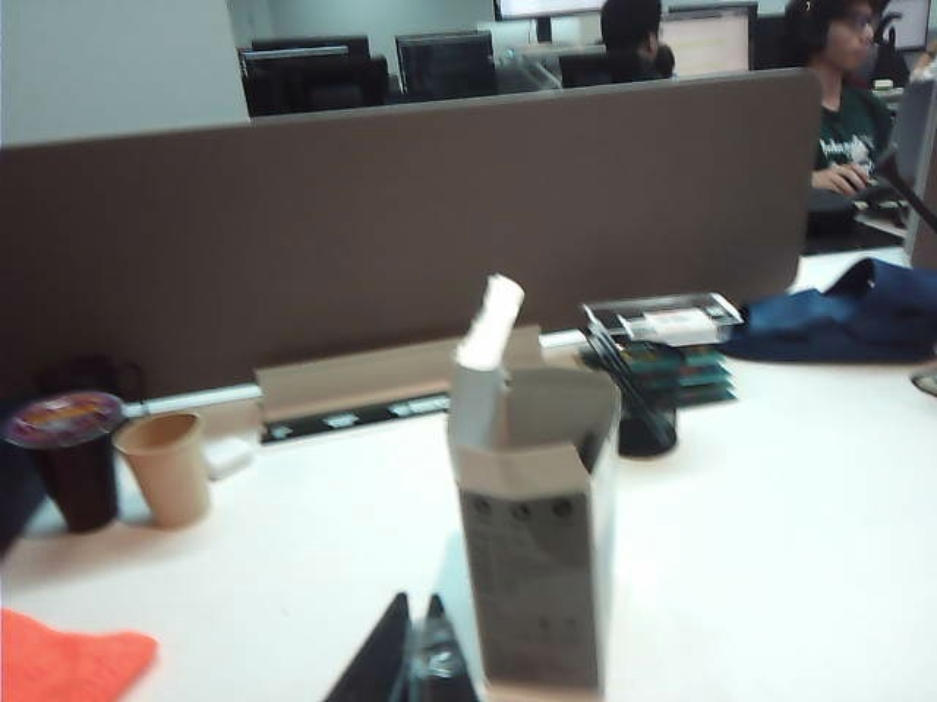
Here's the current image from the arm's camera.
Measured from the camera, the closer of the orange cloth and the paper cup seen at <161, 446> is the orange cloth.
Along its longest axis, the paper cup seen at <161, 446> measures 10.5 cm.
